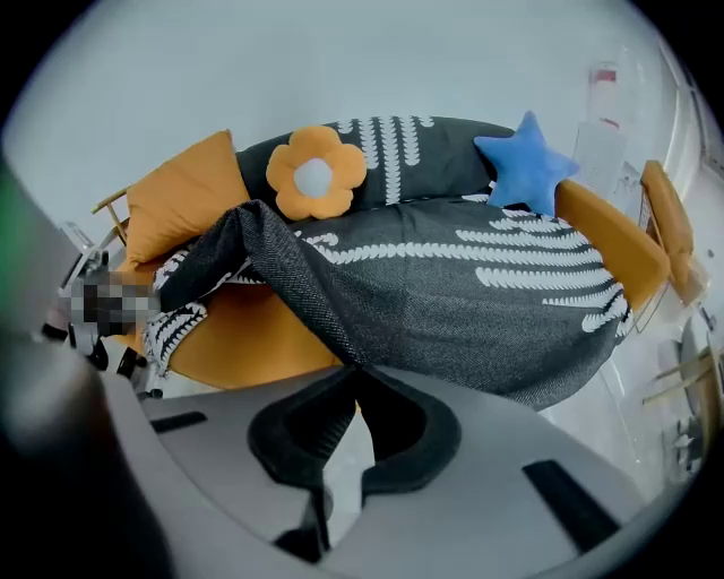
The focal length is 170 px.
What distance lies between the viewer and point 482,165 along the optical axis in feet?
1.35

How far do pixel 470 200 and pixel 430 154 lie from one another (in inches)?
7.38

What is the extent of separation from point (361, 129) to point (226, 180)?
425 mm

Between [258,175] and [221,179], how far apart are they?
0.399 ft

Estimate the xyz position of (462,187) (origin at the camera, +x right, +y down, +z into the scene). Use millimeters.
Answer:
(330, -315, 459)

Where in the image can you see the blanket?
[453, 295]

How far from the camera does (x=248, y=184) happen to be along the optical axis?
465 millimetres

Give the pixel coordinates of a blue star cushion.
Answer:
(527, 163)

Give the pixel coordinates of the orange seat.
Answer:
(238, 329)

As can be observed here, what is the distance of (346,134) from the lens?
1.242ft

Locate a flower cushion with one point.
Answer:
(317, 172)

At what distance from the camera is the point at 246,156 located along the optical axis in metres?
0.42

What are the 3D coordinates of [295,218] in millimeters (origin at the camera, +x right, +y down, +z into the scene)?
(-191, -195, 471)

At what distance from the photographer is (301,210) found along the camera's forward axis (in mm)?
459

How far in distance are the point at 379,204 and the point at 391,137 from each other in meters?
0.20

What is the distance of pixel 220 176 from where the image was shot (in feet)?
1.22

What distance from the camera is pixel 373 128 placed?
0.38m

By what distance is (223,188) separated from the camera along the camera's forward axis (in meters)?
0.39
